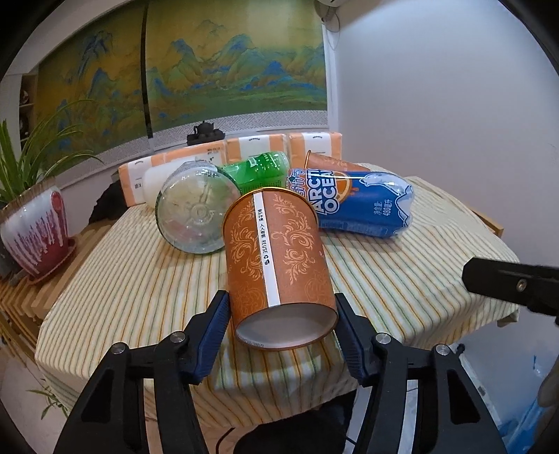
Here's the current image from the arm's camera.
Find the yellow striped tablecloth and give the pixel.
(139, 279)

